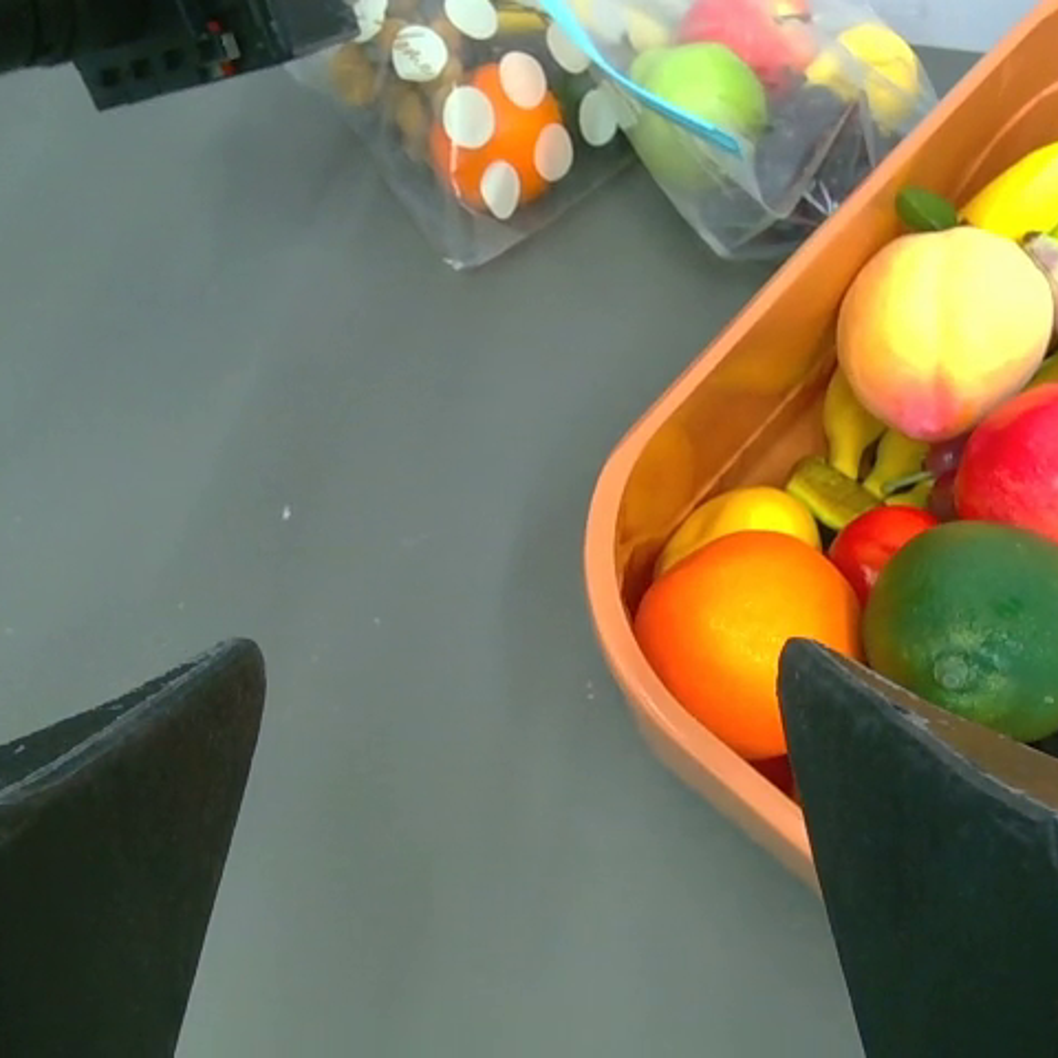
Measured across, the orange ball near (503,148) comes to 7.8 centimetres.
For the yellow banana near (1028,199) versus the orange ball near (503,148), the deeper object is the orange ball.
